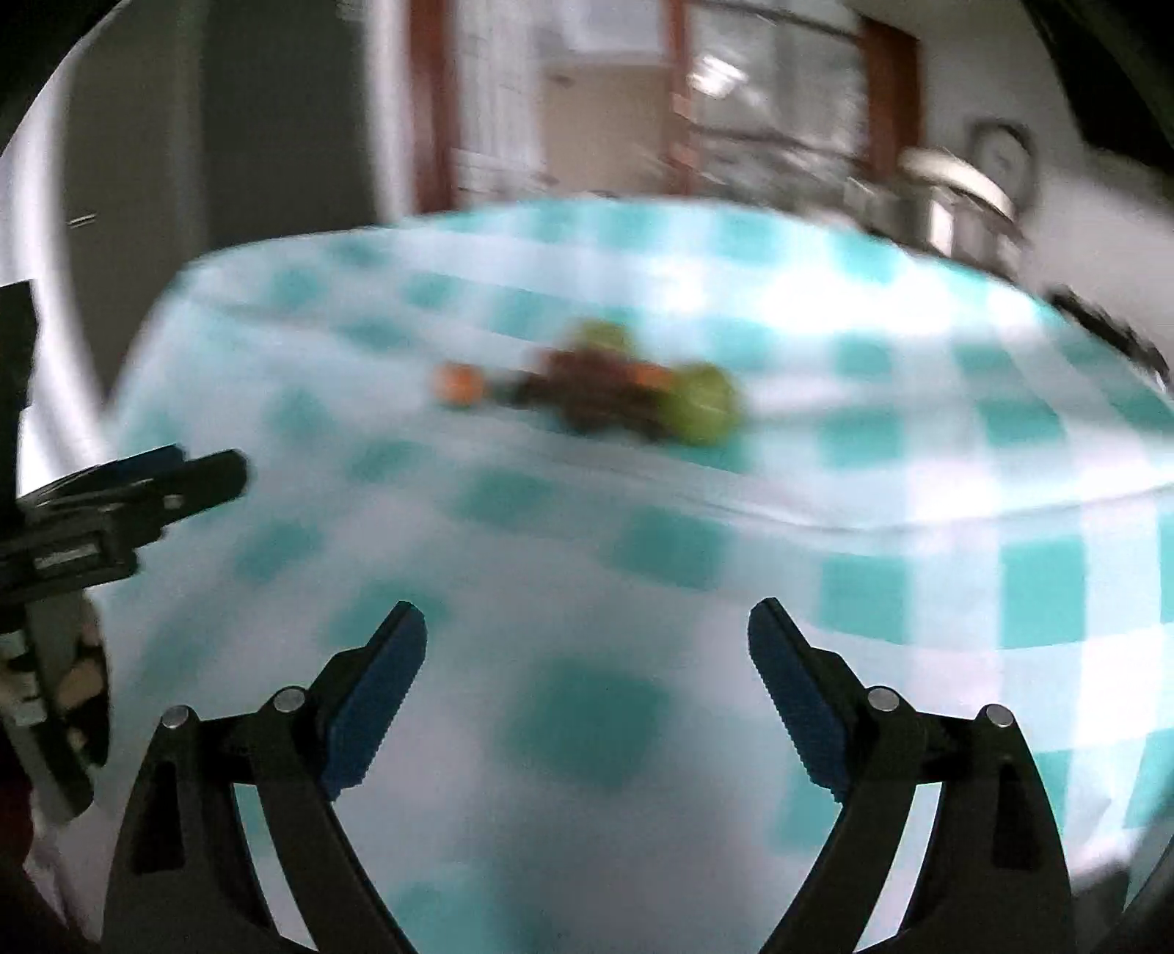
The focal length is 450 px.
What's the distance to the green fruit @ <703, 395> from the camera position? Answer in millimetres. The camera sees the green fruit @ <703, 395> at a depth of 288 mm.
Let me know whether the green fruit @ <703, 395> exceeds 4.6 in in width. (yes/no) No.
